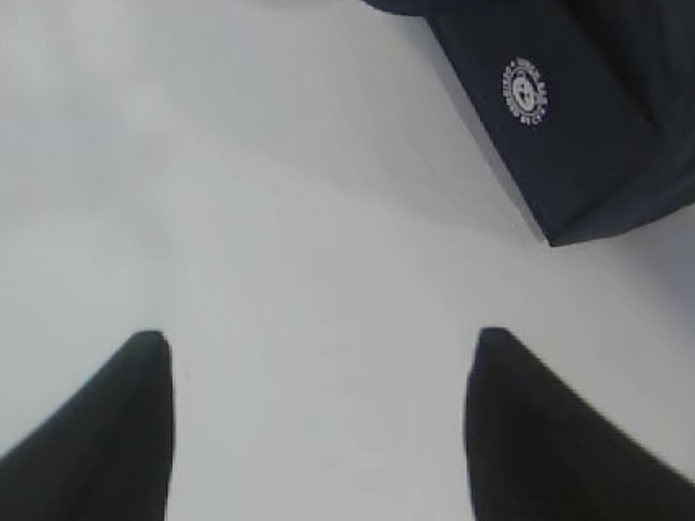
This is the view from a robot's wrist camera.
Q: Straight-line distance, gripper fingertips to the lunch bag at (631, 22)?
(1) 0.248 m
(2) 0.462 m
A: (1)
